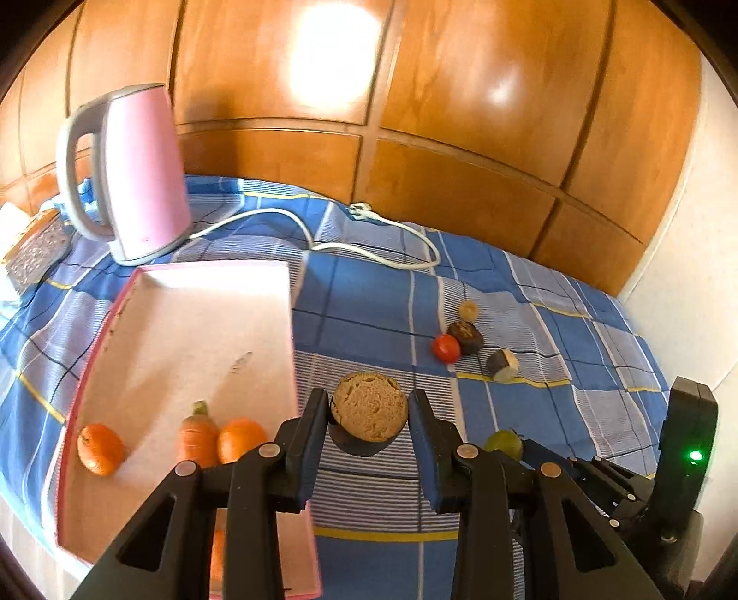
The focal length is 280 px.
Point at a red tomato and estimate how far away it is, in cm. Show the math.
Position in the image: (444, 346)
Opposite edges: (438, 336), (455, 361)
Size in the image = √((455 - 438)² + (361 - 336)²) = 30 px
Real size ≈ 3.1 cm
Distance = focal length · real size / size in the image = 280 · 3.1 / 30 = 28.9 cm
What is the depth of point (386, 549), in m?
0.143
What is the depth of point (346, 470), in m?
0.183
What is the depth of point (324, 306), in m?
0.303
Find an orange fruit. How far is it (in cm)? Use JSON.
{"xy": [239, 436], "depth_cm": 15.5}
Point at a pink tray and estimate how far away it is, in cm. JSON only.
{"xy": [188, 332], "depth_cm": 23.3}
